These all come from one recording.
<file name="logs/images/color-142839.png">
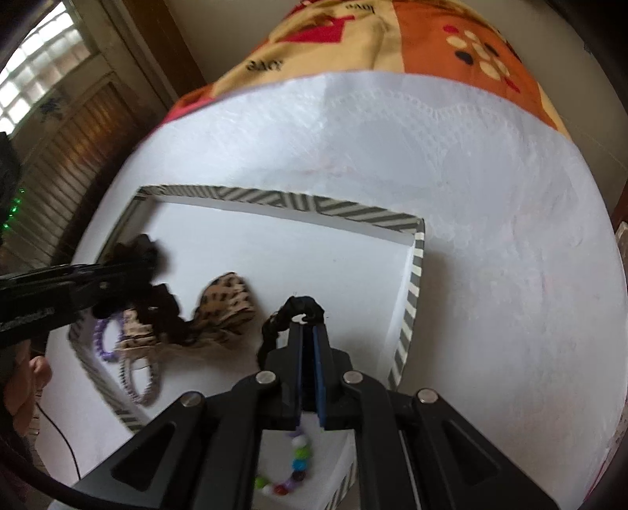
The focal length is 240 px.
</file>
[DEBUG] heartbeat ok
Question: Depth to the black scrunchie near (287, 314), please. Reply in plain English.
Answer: The black scrunchie near (287, 314) is at a depth of 13.3 centimeters.

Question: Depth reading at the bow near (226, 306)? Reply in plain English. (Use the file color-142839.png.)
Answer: The z-distance from the camera to the bow near (226, 306) is 16.6 centimeters.

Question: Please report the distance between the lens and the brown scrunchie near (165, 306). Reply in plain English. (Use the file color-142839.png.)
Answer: The brown scrunchie near (165, 306) has a depth from the camera of 14.7 centimeters.

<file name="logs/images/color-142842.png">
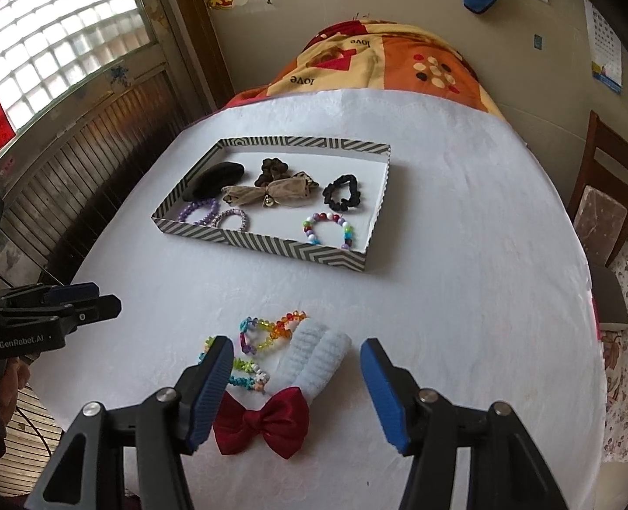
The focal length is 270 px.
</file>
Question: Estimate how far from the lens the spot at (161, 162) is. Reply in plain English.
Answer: The spot at (161, 162) is at a depth of 53.3 centimeters.

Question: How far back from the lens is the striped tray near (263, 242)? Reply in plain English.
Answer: Measured from the camera, the striped tray near (263, 242) is 31.1 centimeters away.

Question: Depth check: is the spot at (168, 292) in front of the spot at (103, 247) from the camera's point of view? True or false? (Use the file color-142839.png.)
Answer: true

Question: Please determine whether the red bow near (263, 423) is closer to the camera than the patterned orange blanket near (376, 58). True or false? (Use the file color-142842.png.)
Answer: true

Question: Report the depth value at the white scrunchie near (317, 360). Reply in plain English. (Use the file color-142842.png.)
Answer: Seen from the camera, the white scrunchie near (317, 360) lies at a depth of 20.8 centimeters.

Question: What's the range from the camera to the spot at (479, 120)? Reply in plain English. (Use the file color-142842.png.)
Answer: As far as I can tell, the spot at (479, 120) is 41.5 centimeters from the camera.

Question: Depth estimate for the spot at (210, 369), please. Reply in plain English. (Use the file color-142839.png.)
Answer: The distance between the lens and the spot at (210, 369) is 16.6 centimeters.

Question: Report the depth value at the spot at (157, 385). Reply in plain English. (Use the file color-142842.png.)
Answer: The picture puts the spot at (157, 385) at a depth of 23.8 centimeters.

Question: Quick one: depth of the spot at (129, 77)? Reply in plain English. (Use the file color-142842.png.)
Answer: Measured from the camera, the spot at (129, 77) is 45.5 centimeters away.

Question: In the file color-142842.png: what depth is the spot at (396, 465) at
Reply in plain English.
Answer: From where the picture was taken, the spot at (396, 465) is about 17.4 centimeters away.

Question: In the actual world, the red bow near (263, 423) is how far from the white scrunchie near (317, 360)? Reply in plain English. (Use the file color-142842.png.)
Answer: The white scrunchie near (317, 360) lies at a distance from the red bow near (263, 423) of about 7.3 centimeters.

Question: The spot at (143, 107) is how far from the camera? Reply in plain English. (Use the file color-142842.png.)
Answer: The depth of the spot at (143, 107) is 54.6 centimeters.

